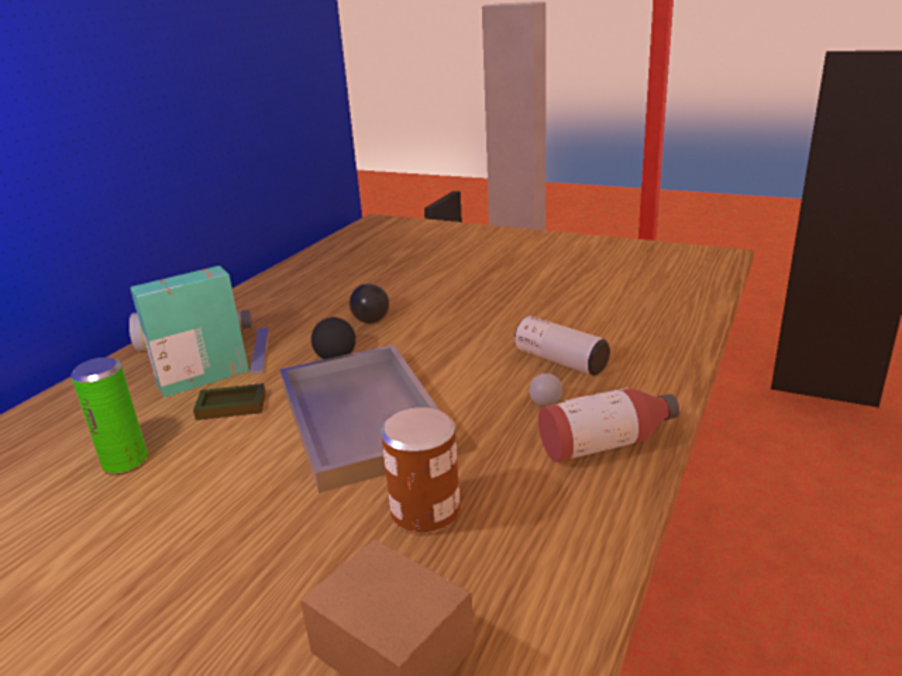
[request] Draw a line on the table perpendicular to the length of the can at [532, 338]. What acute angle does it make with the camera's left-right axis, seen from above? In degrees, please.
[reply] 45 deg
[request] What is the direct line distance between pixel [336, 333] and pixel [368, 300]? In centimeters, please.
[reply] 12.7 centimetres
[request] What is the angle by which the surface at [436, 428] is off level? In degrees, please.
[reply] 0 deg
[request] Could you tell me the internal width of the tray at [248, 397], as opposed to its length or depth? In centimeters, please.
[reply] 3.7 centimetres
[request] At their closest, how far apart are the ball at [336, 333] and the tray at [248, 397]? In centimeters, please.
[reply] 9.3 centimetres
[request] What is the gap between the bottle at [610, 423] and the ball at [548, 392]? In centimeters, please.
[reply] 5.5 centimetres
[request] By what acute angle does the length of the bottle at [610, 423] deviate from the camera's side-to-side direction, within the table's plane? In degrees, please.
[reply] 17 deg
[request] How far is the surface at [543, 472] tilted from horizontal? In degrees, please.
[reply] 0 deg
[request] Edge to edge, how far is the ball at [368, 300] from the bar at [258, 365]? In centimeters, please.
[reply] 13.7 centimetres
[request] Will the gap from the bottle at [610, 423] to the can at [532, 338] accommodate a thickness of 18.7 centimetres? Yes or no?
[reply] no
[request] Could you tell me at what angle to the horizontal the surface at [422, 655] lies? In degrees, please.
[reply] 89 deg
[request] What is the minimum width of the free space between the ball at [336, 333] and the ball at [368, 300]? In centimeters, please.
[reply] 6.7 centimetres
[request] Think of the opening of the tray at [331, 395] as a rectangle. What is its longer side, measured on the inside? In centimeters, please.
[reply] 24.4 centimetres
